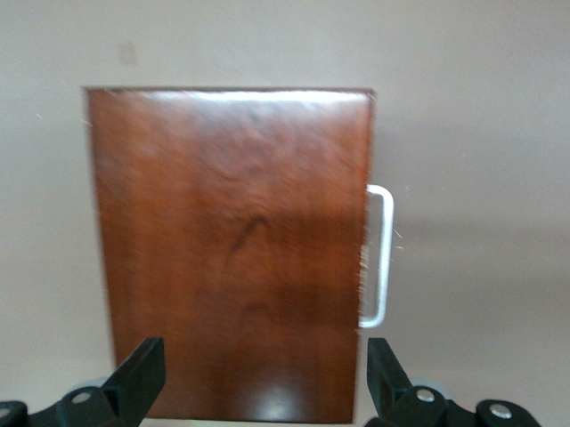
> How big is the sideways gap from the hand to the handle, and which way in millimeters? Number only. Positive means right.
+140
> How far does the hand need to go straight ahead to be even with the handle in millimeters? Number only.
388
